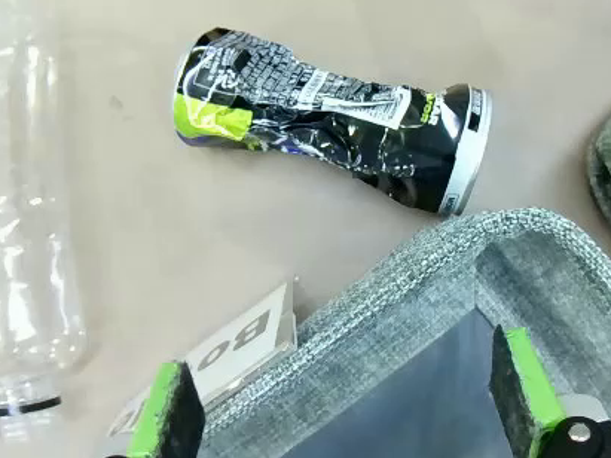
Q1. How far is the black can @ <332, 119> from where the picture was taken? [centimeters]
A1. Estimated at 20.8 cm.

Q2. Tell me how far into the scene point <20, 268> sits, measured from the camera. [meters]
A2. Estimated at 0.247 m.

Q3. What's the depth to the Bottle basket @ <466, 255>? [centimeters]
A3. It's 17.2 cm away.

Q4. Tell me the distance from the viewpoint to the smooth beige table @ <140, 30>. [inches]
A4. Close to 10.8 in.

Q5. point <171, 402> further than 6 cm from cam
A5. yes

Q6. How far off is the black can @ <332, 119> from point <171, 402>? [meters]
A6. Looks like 0.128 m.

